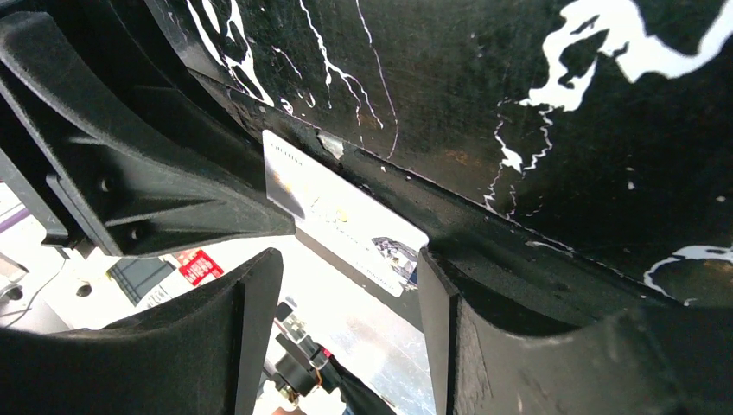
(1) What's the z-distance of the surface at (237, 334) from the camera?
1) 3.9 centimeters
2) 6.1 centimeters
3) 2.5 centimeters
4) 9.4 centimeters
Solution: 4)
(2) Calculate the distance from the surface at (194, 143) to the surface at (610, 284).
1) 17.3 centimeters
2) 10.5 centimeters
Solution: 1)
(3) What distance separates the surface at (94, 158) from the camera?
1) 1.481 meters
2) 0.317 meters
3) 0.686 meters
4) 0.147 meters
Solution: 4)
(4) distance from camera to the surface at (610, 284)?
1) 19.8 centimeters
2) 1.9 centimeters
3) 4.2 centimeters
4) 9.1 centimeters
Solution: 4)
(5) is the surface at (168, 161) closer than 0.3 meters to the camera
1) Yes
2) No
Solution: 1)
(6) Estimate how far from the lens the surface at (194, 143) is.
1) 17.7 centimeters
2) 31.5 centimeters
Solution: 1)
